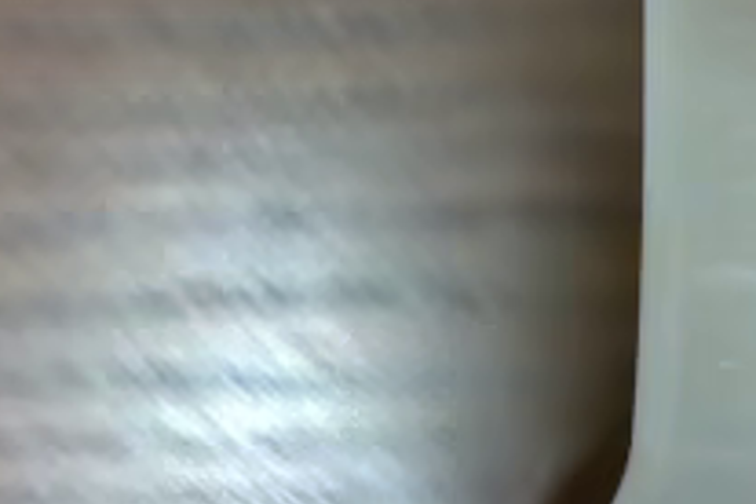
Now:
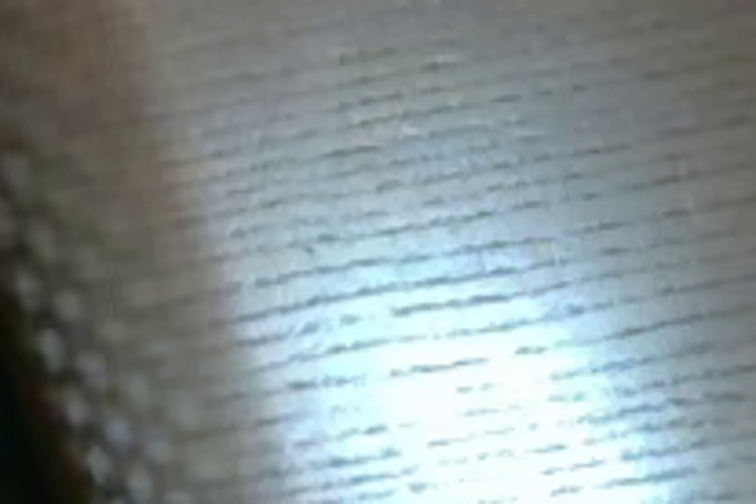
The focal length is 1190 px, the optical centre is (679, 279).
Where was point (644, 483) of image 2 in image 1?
out of view
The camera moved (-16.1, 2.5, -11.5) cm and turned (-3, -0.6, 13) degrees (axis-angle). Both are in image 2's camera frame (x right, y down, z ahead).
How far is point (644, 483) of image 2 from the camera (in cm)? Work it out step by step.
Same point in image 1: out of view, so can't triangulate
Estimated depth ≈ 22.7 cm
